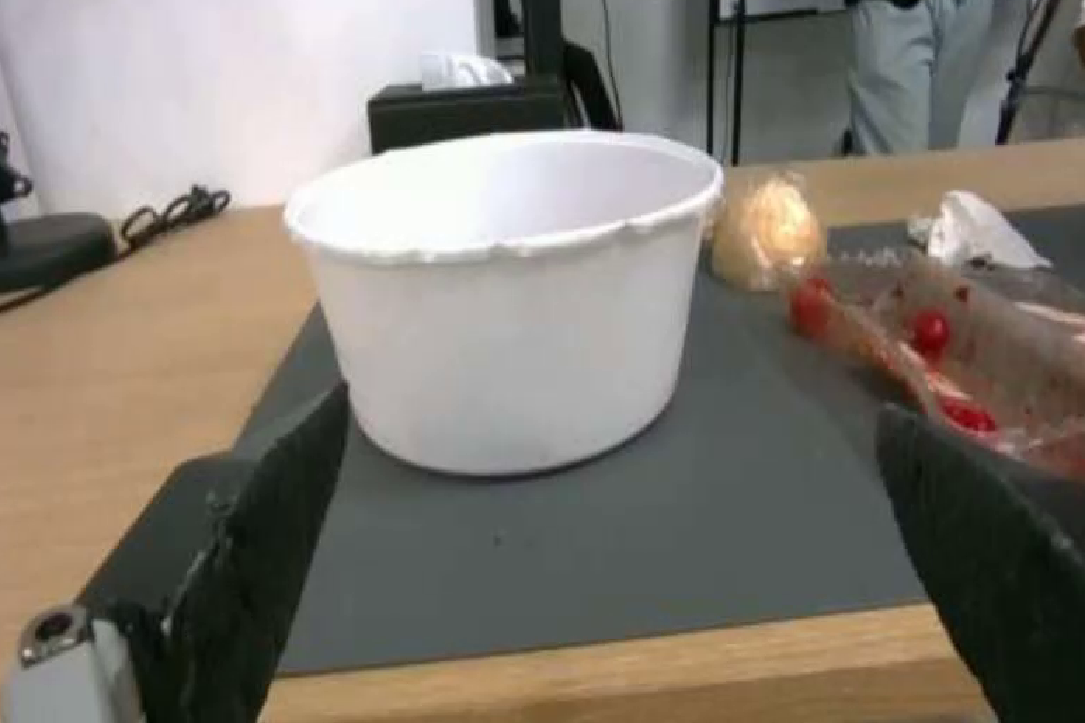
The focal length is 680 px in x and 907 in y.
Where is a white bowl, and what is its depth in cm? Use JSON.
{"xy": [503, 275], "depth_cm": 27.3}
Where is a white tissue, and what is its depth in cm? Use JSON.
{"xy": [972, 230], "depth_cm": 51.1}
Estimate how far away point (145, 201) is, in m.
0.810
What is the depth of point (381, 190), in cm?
42.9
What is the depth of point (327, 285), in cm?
30.7
